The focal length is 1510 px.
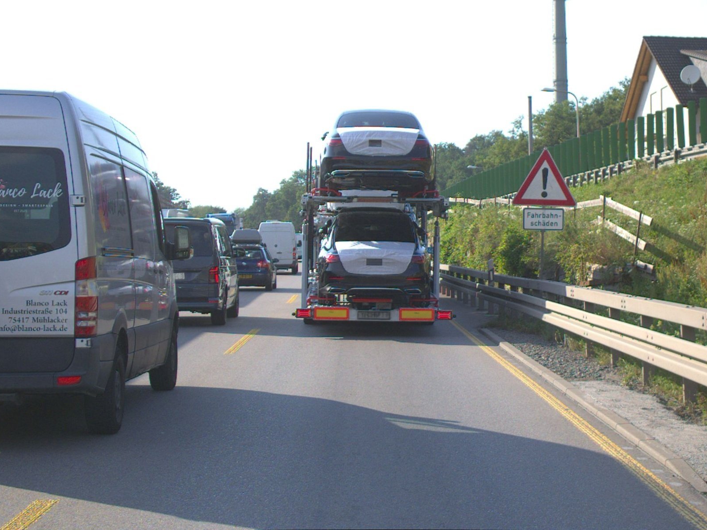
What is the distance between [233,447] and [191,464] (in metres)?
0.83

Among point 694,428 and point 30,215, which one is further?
point 694,428

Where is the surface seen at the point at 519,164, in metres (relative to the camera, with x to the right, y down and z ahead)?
(6.30, -3.76, 57.26)

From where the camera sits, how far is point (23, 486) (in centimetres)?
953

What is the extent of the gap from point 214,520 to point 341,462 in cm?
235

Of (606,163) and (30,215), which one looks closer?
(30,215)

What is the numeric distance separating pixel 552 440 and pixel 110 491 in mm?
3579

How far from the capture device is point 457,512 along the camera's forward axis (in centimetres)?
863

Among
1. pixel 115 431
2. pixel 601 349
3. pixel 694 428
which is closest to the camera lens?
pixel 115 431

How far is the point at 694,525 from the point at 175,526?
9.21ft

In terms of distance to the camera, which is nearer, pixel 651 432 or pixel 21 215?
pixel 21 215

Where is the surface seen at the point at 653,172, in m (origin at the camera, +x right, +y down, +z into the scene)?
(8.62, -2.66, 43.32)

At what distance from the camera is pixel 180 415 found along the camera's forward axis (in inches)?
526

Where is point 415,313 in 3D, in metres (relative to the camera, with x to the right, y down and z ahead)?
(0.99, 0.77, 24.10)

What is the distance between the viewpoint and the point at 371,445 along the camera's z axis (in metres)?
11.4

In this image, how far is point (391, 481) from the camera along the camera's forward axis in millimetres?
9784

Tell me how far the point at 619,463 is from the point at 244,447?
9.19 feet

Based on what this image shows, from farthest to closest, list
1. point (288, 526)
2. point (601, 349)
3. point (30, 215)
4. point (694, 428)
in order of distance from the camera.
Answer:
point (601, 349)
point (694, 428)
point (30, 215)
point (288, 526)

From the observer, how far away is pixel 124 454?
10941mm

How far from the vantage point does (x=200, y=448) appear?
11285 mm

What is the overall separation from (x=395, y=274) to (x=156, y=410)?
10.5 m

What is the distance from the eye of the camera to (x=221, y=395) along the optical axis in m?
15.2

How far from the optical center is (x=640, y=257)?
29.0m
